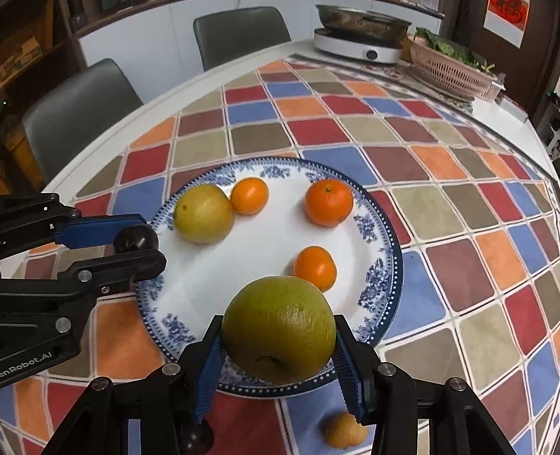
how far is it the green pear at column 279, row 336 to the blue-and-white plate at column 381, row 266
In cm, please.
It comes to 12.8 centimetres.
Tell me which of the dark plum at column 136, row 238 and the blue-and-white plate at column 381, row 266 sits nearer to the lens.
The dark plum, it seems.
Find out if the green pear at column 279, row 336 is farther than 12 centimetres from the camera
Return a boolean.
False
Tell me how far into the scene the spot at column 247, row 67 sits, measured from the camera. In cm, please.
Maybe 49.3 centimetres.
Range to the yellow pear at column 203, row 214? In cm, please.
It's about 17.9 centimetres away.
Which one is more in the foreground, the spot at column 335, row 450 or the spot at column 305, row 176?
The closer one is the spot at column 335, row 450.
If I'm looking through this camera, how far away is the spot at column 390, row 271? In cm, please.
It's about 17.9 centimetres away.
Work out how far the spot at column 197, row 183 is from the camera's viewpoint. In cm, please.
About 24.2 centimetres.
